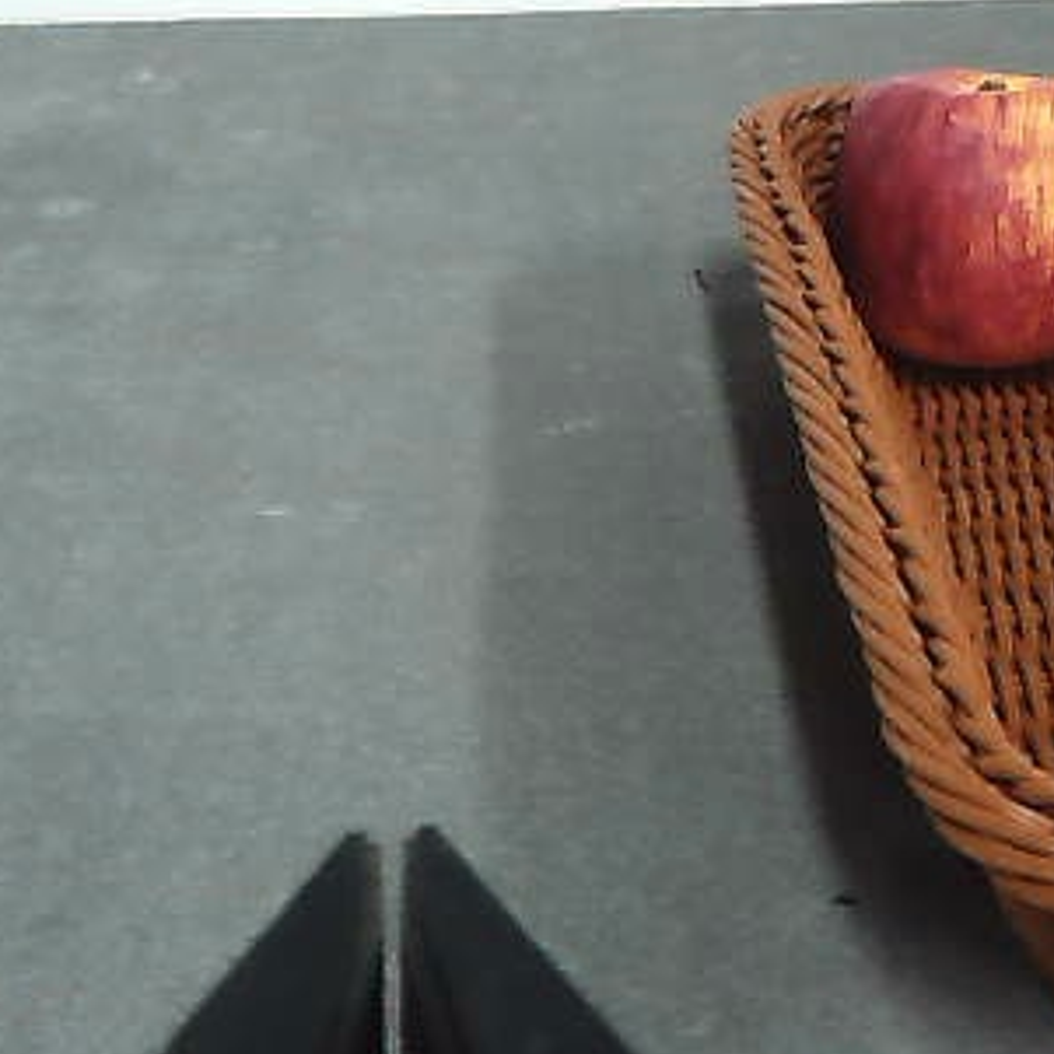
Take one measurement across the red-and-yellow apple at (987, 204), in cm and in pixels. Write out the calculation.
Physical size ≈ 6.9 cm
Opposite edges: (987, 71), (987, 369)
Size in the image = 369 − 71 = 298 px
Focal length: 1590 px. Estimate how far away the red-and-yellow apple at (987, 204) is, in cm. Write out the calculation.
Distance = focal length × physical size ÷ size in the image = 1590 × 6.9 ÷ 298 = 36.8 cm
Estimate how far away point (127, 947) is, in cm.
26.6
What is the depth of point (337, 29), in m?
0.705
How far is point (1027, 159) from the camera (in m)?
0.356
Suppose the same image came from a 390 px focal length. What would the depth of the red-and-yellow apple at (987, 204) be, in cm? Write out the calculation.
Distance = focal length × physical size ÷ size in the image = 390 × 6.9 ÷ 298 = 9.0 cm
